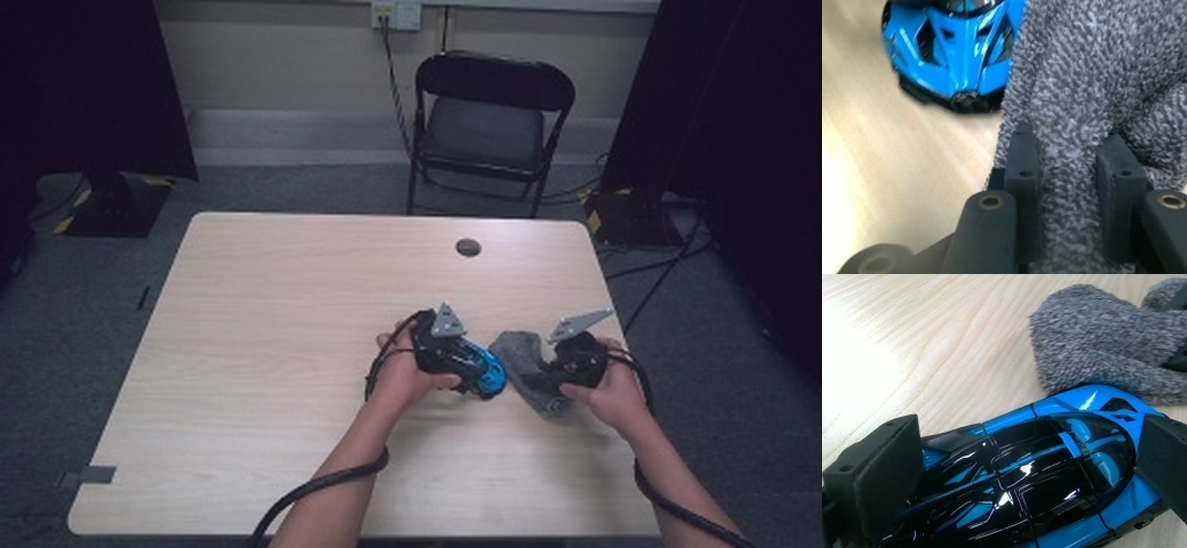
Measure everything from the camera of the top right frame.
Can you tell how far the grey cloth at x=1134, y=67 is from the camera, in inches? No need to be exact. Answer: Approx. 3 in.
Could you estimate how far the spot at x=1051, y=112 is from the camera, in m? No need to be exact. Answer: Approx. 0.08 m.
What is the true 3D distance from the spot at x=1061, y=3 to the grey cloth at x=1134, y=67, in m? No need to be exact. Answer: Approx. 0.03 m.
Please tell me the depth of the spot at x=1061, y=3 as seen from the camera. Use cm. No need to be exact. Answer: Approx. 9 cm.
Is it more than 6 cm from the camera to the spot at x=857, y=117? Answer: Yes.
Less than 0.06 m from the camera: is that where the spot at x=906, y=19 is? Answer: No.
